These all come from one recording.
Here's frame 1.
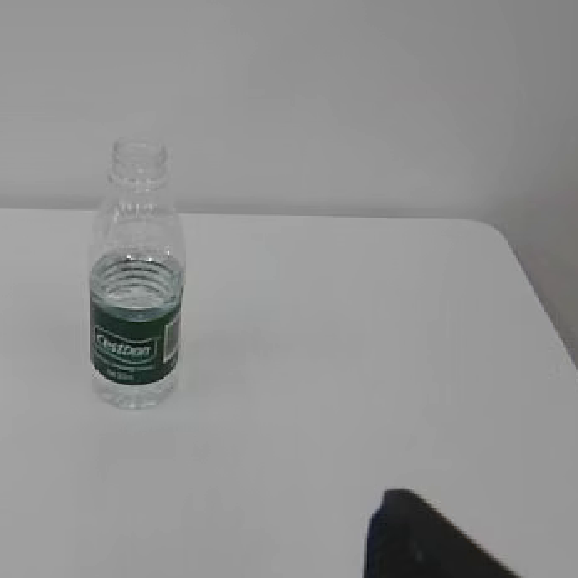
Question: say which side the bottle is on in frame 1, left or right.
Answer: left

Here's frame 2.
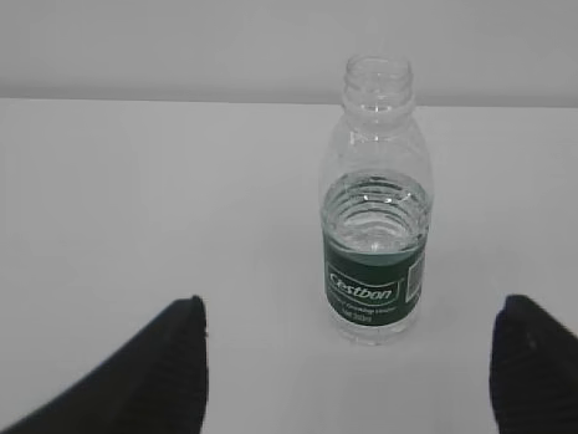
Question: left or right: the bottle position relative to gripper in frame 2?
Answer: right

